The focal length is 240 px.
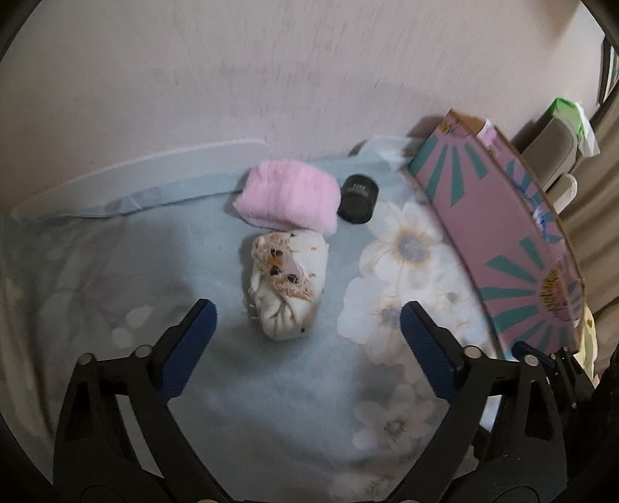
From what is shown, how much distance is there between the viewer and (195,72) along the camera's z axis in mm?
107

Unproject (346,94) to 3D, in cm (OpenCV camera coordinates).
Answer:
(3.1, -12.5, 17.0)

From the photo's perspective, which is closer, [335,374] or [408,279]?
[335,374]

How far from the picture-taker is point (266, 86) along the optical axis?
139mm

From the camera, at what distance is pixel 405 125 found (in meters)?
0.229

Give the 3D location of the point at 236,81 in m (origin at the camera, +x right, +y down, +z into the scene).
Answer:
(-0.047, -0.107, 0.126)

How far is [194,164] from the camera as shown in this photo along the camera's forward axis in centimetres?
16.9

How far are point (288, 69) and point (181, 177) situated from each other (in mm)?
118

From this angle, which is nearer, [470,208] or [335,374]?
[335,374]

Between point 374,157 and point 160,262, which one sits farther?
point 374,157

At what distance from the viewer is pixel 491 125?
0.262 m

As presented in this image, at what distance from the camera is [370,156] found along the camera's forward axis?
0.823 ft

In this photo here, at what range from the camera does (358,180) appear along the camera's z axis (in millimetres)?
209

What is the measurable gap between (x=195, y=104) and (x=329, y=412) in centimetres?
22.7

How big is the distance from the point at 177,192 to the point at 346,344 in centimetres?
18.0

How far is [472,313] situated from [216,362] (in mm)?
262

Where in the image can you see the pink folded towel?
[288, 199]

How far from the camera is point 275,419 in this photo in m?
0.122
